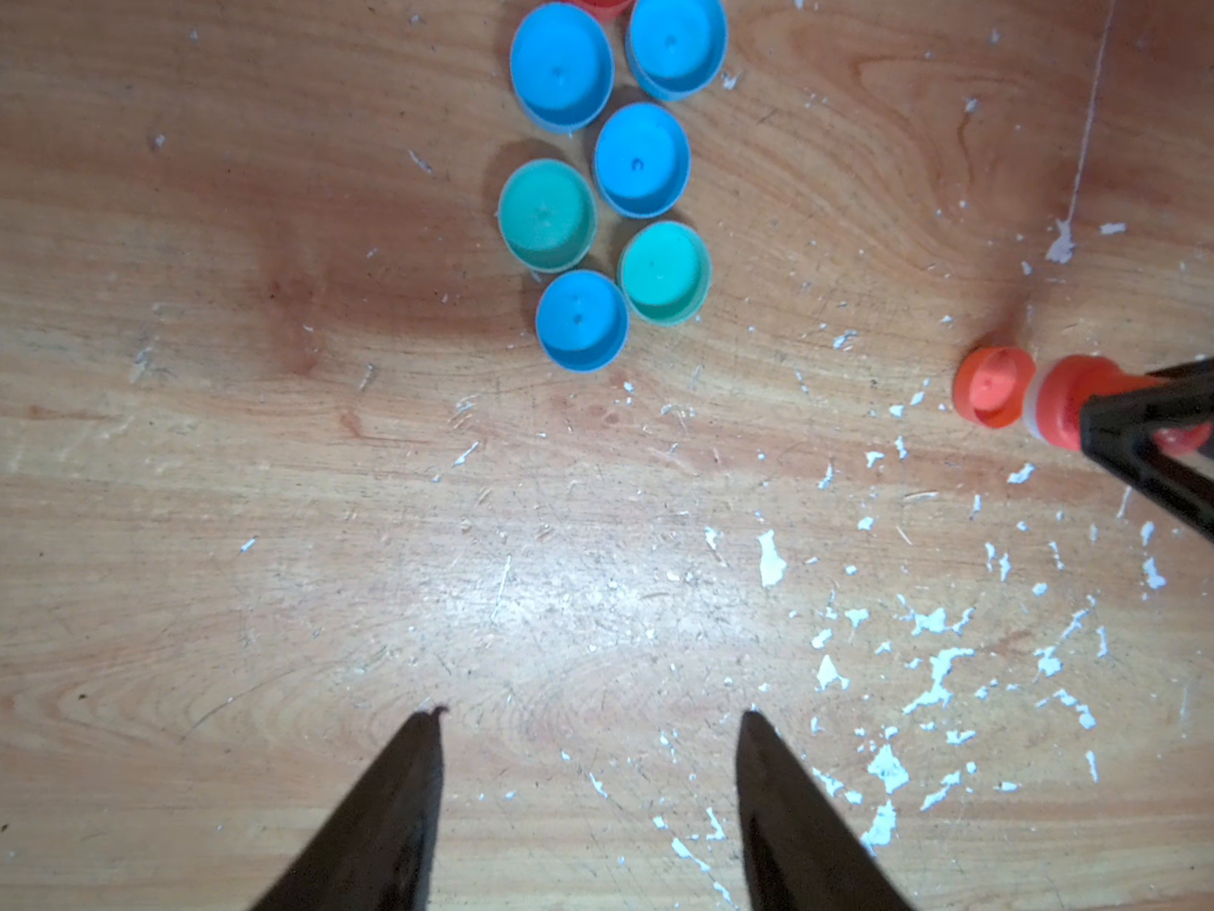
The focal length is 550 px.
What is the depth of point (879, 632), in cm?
20.7
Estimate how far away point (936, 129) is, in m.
0.17
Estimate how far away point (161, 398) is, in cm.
14.5
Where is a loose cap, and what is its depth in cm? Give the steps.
Location: (603, 171)
Opposite edges: (592, 161), (690, 161)
Size in the image = 690 - 592 = 98 px
Real size: about 2.7 cm
Distance from the camera = focal length * real size / size in the image = 550 * 2.7 / 98 = 15.2 cm
